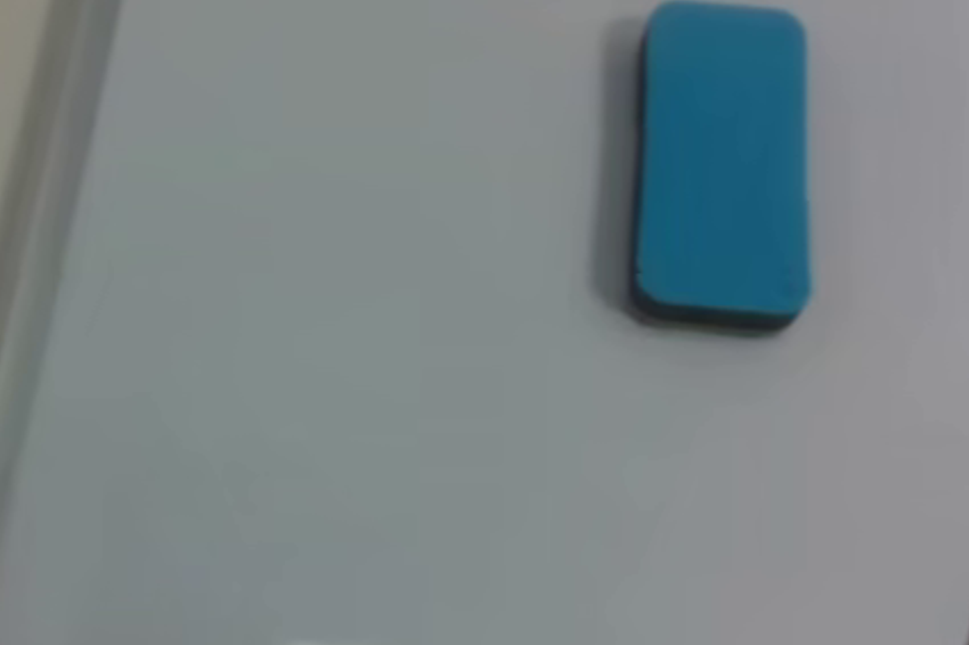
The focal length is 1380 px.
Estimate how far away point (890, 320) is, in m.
0.412
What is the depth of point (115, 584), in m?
0.368
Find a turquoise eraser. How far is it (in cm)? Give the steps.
Position in the image: (721, 245)
Opposite edges: (639, 165), (805, 165)
Size in the image = 805 - 639 = 166 px
Actual size ~ 4.9 cm
Depth = focal length * actual size / size in the image = 1380 * 4.9 / 166 = 40.7 cm
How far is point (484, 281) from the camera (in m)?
0.416
